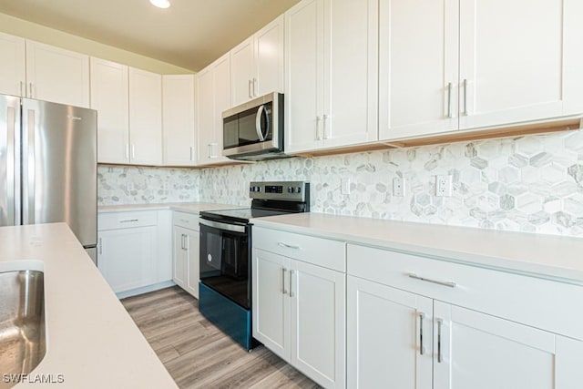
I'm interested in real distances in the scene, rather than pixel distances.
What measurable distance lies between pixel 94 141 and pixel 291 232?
1.97 meters

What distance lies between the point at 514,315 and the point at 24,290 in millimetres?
1537

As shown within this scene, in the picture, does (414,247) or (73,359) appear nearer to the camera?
(73,359)

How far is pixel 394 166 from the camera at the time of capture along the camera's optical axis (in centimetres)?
174

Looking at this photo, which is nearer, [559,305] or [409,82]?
[559,305]

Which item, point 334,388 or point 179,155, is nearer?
point 334,388

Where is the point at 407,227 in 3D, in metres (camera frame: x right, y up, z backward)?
(0.62, -0.17, -1.50)

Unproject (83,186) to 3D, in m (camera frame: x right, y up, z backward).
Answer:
(-1.72, 0.07, -2.34)

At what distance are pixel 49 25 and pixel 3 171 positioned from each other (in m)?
1.58

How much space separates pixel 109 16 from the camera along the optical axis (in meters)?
2.50

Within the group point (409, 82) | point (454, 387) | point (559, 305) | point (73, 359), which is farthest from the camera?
point (409, 82)

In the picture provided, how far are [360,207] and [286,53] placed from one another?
3.94ft

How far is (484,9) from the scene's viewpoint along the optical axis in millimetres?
1146

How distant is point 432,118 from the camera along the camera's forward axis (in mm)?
1313

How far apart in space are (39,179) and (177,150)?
126 cm

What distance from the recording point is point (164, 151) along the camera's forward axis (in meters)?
3.14

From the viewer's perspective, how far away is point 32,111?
2.11m

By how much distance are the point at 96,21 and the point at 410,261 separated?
3.25 meters

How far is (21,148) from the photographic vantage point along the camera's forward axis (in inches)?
81.6

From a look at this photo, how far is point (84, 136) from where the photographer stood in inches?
92.0

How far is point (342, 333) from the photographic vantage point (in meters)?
1.35

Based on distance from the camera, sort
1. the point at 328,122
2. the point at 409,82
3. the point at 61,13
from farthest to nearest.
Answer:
the point at 61,13 > the point at 328,122 > the point at 409,82

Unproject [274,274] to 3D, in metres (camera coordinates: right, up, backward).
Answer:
(-0.10, -0.49, -1.72)
